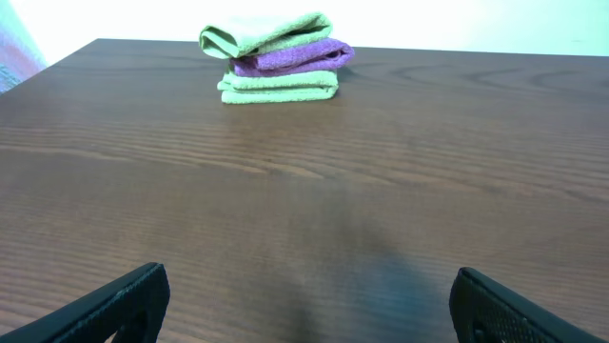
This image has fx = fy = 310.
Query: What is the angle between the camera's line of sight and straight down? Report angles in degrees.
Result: 46
